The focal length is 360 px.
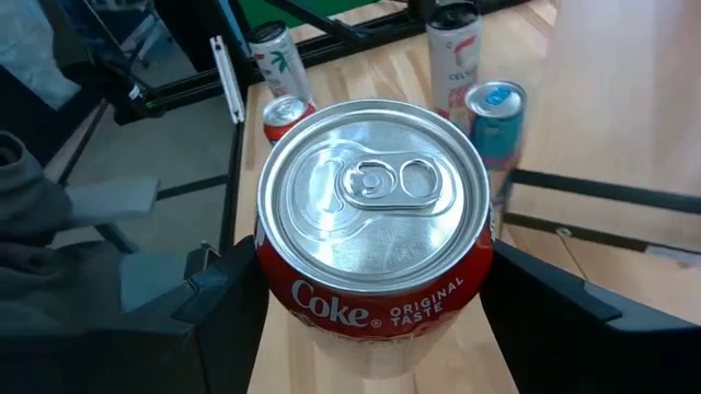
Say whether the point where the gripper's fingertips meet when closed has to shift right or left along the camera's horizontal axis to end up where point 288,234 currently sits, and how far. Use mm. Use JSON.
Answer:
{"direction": "left", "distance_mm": 24}

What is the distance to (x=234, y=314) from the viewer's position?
0.075m

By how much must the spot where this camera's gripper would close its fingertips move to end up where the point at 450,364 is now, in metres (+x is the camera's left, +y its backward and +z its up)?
(-0.079, -0.201, -0.132)

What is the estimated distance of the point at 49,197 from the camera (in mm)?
615

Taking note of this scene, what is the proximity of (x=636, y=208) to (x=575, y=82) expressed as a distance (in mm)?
125

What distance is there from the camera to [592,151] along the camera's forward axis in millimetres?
239

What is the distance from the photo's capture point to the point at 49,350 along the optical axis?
3.3 cm

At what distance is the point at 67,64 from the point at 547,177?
0.755m

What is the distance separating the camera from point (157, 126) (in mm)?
2386

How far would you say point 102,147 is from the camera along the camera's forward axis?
2386 millimetres

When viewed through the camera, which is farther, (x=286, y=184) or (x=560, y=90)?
(x=560, y=90)

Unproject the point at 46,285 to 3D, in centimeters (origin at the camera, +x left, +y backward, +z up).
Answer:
(46.2, -53.7, -14.1)

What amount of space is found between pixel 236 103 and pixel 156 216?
1.466 m

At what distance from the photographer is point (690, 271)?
308 millimetres

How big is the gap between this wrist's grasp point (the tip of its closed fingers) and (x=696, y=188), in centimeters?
21.6

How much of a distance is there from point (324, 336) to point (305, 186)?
3.8 centimetres

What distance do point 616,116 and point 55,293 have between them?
2.419 feet

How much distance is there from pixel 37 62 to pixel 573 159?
10.122 ft

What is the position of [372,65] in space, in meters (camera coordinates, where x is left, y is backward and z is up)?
(-0.044, -0.635, 0.230)

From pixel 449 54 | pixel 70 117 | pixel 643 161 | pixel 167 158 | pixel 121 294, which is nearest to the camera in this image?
pixel 643 161

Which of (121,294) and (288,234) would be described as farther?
(121,294)

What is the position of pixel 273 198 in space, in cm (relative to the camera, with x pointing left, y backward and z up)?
(1.8, -8.6, -0.1)

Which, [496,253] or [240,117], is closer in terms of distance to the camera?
[496,253]

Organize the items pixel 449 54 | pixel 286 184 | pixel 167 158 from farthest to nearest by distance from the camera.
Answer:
pixel 167 158, pixel 449 54, pixel 286 184

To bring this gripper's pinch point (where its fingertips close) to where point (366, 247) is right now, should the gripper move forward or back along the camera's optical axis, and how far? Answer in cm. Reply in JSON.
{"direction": "back", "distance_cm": 3.0}

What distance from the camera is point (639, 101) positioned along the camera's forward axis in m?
0.255

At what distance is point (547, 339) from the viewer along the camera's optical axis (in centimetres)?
7.3
